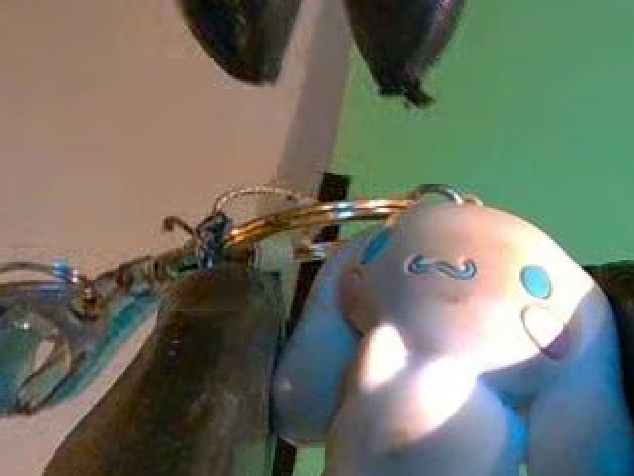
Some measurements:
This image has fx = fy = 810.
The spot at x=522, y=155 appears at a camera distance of 390 mm.
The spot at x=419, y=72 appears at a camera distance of 132 mm.
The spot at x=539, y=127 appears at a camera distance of 392 mm.
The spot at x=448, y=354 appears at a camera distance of 77 mm.
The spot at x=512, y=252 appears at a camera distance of 84 mm.
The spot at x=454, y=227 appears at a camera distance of 86 mm.
